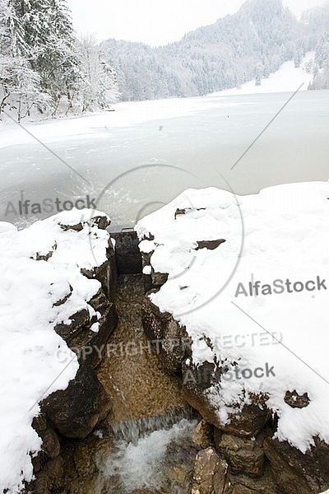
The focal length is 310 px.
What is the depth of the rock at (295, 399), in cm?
280.7
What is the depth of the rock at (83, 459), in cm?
323.4
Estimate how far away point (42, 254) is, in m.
4.734
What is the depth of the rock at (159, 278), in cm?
466.0
